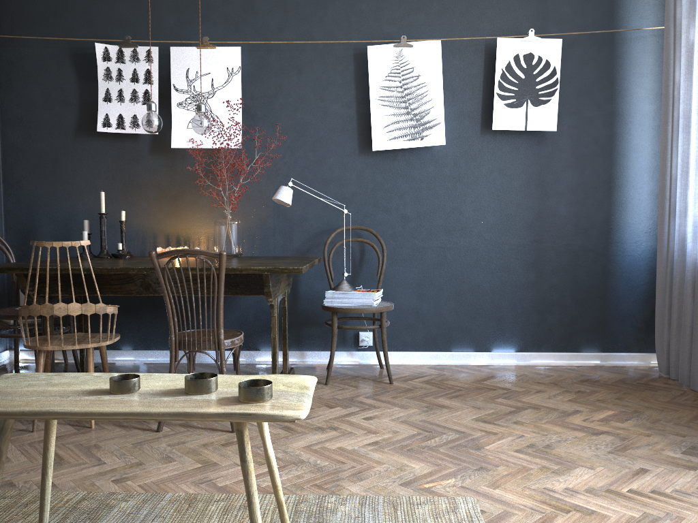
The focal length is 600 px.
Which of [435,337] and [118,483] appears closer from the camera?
[118,483]

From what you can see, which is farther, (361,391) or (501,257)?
(501,257)

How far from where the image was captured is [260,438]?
102 inches

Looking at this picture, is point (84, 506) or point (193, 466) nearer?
point (84, 506)

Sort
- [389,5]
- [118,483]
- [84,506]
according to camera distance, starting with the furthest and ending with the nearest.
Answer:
[389,5] > [118,483] > [84,506]

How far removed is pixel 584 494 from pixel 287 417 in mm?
1351

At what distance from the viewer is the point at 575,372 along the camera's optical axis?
3791 millimetres

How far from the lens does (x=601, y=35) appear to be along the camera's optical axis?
386 cm

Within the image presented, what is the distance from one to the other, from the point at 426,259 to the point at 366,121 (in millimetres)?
985

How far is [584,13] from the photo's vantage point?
12.7ft

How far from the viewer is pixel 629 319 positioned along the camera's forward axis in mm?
3979

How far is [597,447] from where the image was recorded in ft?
8.14

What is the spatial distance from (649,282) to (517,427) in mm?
1828

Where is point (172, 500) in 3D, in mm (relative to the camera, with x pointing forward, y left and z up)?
(1999, 585, -758)

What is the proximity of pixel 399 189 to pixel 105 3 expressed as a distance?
7.47 feet

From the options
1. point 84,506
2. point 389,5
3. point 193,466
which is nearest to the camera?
point 84,506

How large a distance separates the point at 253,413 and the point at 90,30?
3698 millimetres

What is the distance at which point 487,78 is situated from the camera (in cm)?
391

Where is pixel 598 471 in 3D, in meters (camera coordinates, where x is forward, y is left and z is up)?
(2.24, -0.92, -0.74)

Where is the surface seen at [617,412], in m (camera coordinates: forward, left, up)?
(2.96, -1.31, -0.69)

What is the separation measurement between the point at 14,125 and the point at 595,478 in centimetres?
402

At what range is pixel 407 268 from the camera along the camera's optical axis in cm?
401

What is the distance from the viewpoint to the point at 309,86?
3.95 m
